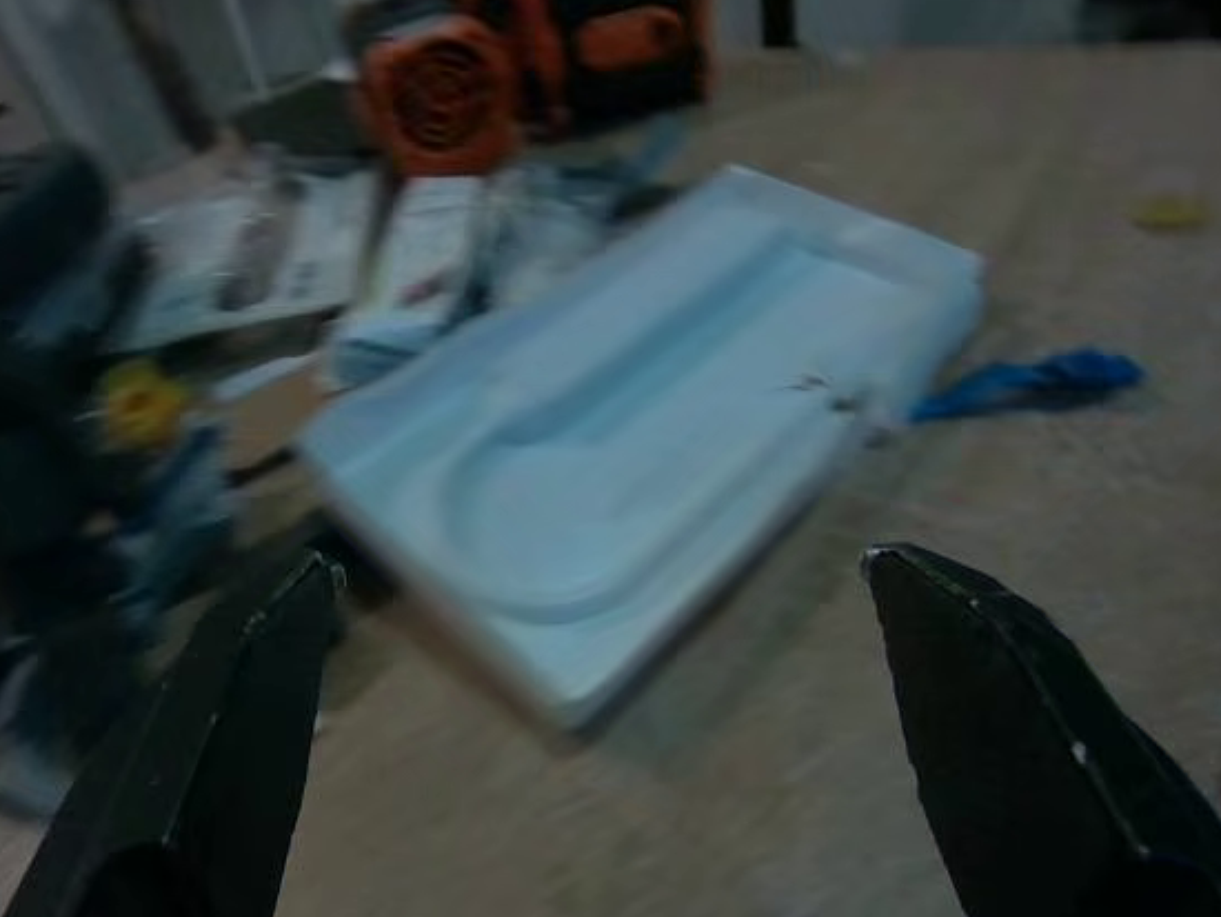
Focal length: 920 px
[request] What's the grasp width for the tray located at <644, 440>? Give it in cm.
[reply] around 10.1 cm
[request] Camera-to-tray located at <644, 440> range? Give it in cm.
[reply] around 25.6 cm
